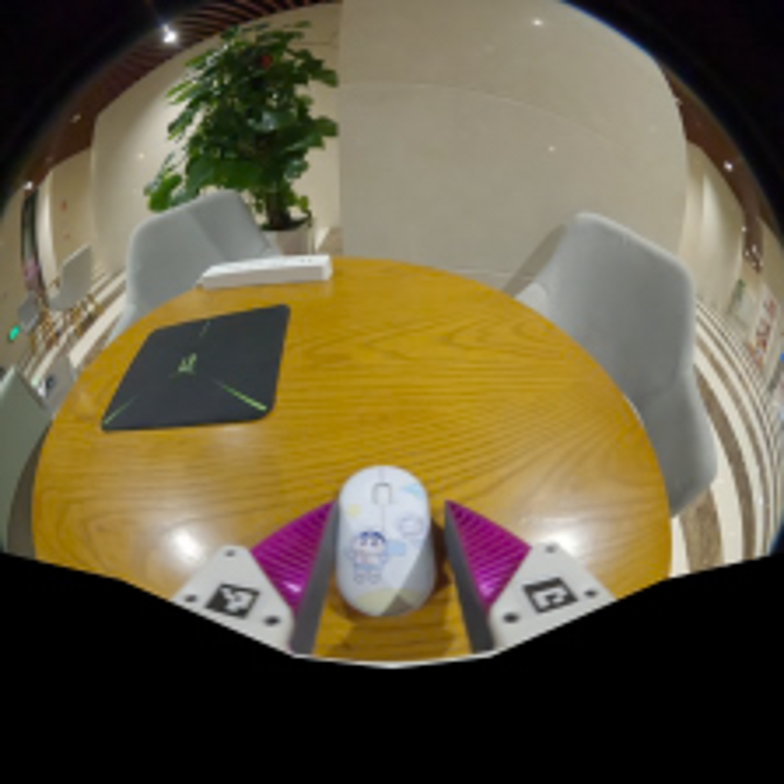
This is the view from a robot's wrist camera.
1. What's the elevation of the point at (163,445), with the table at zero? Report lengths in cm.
0.0 centimetres
